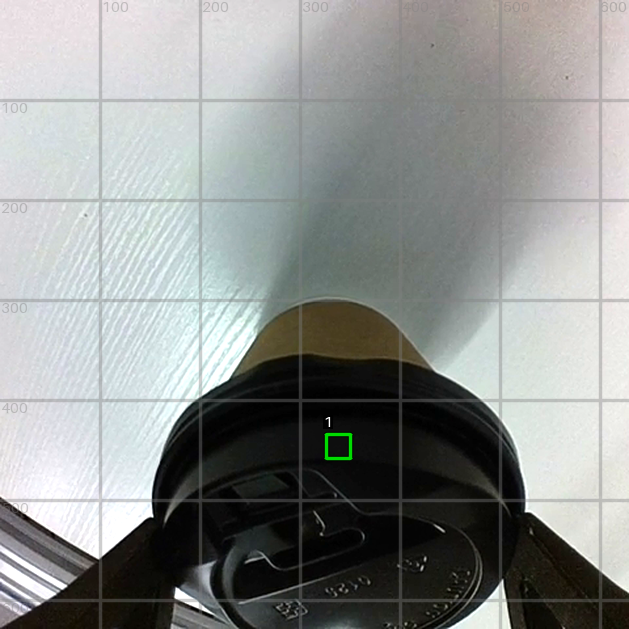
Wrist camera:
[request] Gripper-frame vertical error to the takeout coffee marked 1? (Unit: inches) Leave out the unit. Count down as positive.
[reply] -1.4
